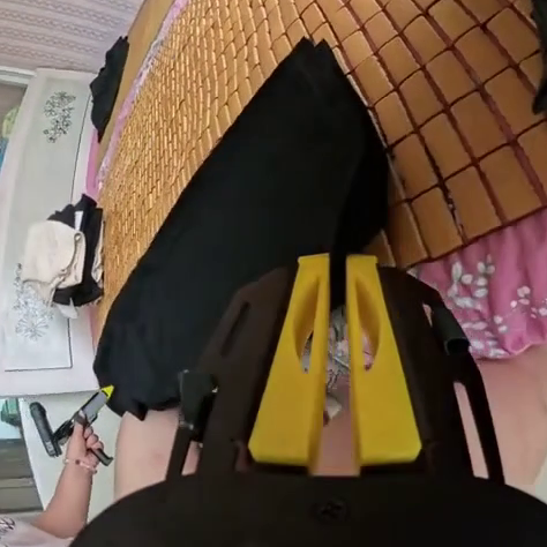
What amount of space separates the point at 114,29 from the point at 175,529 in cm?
206.6

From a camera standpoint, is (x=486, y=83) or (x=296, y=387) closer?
(x=296, y=387)

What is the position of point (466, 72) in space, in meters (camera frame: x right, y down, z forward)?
(0.101, -0.110, 0.134)

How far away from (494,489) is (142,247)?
640 mm

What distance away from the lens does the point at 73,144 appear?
1.430m

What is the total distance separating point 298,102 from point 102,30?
1870 mm

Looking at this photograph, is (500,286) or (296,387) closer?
(296,387)

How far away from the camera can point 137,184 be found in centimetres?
67.2

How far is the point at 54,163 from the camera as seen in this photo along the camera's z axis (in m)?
1.361

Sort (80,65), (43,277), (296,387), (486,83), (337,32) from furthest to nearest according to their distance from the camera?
(80,65) → (43,277) → (337,32) → (486,83) → (296,387)

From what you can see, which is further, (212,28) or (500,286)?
(212,28)

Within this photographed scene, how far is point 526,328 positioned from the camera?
137 mm

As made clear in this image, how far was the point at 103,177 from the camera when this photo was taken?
1.146 metres

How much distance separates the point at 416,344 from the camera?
7.6 centimetres

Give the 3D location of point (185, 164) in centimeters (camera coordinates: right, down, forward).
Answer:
(-12.7, -14.9, 43.6)

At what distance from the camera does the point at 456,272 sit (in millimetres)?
149

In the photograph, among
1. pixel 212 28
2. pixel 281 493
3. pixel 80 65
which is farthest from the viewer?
pixel 80 65

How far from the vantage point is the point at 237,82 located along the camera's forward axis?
0.332 metres

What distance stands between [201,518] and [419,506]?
0.120 ft

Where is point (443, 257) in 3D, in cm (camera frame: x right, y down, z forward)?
(8.8, -0.8, 15.3)

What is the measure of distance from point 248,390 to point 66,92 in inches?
81.49

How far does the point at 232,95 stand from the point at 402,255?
28.1 cm

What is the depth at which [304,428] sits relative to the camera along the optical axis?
0.212ft
